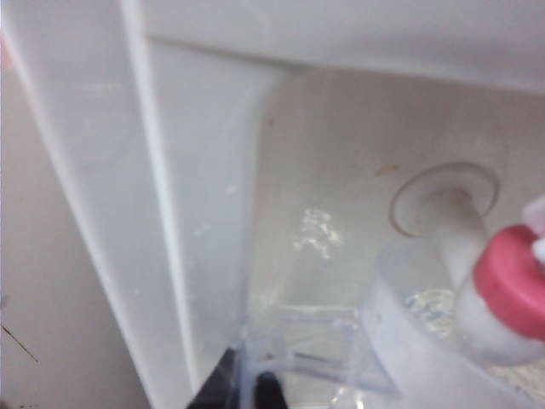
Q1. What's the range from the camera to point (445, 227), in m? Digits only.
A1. 0.117

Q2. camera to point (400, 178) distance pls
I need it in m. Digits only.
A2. 0.124

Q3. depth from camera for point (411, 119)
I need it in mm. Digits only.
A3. 115

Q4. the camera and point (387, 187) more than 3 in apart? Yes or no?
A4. Yes

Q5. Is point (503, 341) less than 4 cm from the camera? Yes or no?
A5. No

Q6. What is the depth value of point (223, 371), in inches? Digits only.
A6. 3.3

